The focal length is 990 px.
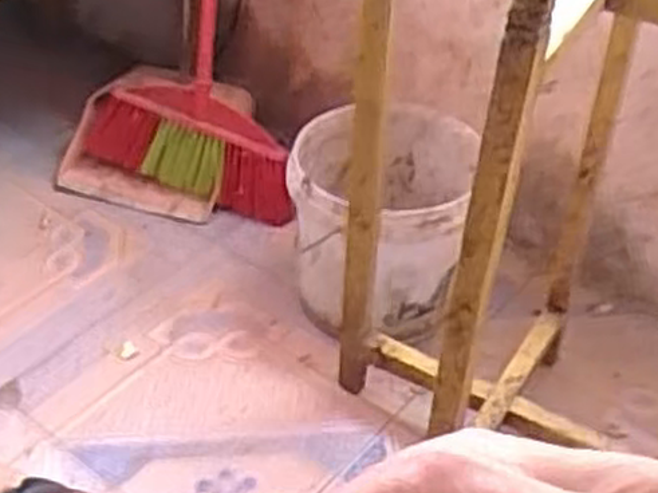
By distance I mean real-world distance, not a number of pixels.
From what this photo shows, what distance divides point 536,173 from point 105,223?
2.232 feet

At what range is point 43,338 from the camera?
135.9cm

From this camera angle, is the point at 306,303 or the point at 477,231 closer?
the point at 477,231

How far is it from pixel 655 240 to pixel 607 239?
0.219 ft

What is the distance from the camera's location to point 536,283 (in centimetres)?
146.3

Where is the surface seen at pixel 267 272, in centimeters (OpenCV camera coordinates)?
(-9.3, 3.9, 148.2)

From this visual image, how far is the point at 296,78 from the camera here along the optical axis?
1.761 m

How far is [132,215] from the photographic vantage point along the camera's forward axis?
1.611m

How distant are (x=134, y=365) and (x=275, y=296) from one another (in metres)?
0.222

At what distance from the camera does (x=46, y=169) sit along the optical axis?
1731 millimetres

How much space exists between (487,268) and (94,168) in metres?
1.048

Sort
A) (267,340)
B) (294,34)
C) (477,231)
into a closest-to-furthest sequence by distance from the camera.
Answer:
(477,231) < (267,340) < (294,34)

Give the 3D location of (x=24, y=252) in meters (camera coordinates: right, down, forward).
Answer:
(-0.471, 0.009, 1.514)

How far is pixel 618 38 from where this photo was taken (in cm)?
104.9

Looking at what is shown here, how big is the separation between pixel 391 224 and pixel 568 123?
1.212 ft

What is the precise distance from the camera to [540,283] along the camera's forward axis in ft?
4.809

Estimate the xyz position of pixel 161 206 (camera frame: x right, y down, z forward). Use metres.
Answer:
(-0.277, -0.066, 1.627)

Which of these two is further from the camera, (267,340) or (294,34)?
(294,34)

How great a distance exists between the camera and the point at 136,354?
1.349 m

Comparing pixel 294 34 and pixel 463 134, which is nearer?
pixel 463 134

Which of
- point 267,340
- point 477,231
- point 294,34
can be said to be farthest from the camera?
point 294,34

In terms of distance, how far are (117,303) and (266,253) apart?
0.813ft

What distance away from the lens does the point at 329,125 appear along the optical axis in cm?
142.5
